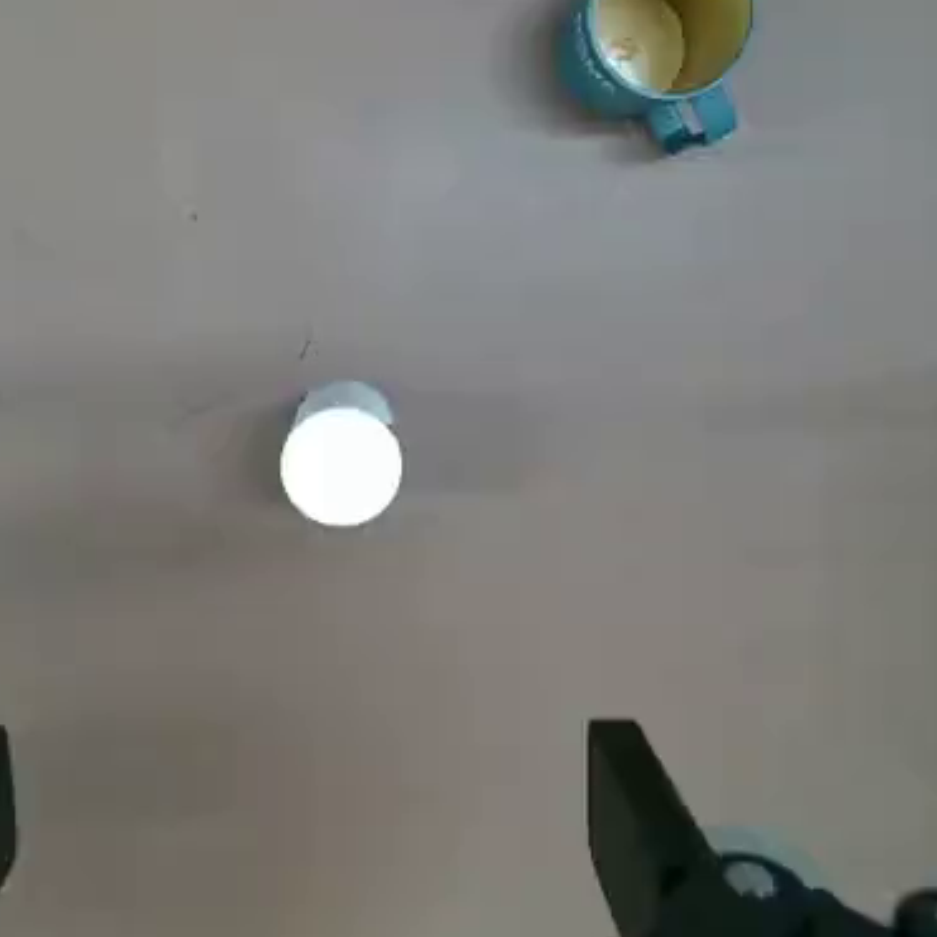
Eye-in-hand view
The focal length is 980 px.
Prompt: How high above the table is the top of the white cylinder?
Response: 120 mm

